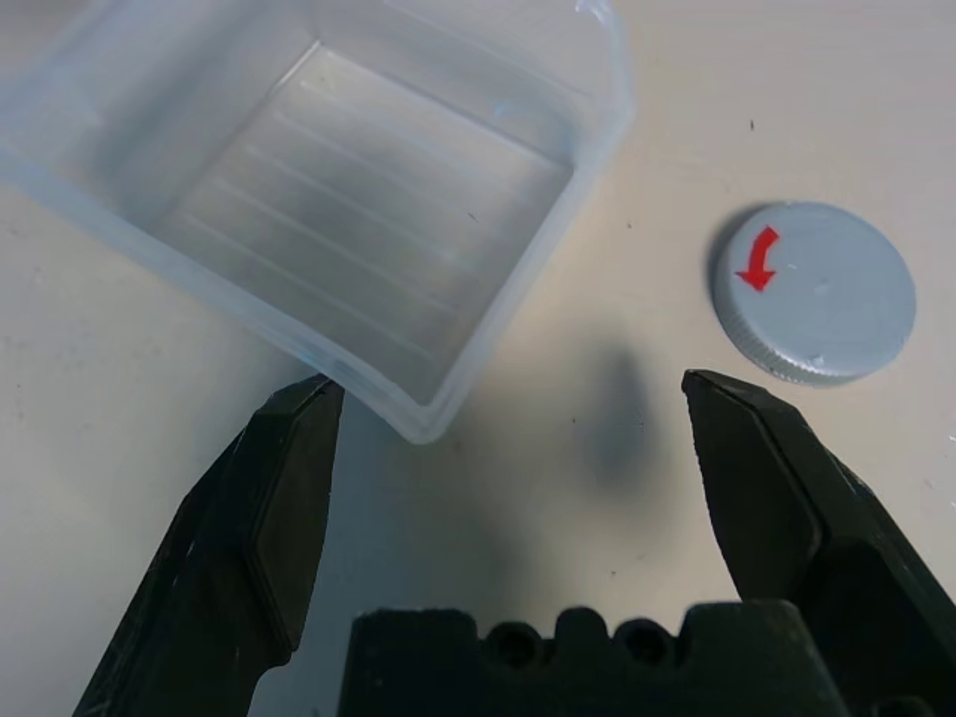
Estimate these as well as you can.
Prompt: I'm curious how wide the grey cap located at 816,290 is.
Response: Looks like 41 mm.

Prompt: What depth does the camera see the grey cap located at 816,290 at?
Response: 119 mm, roughly.

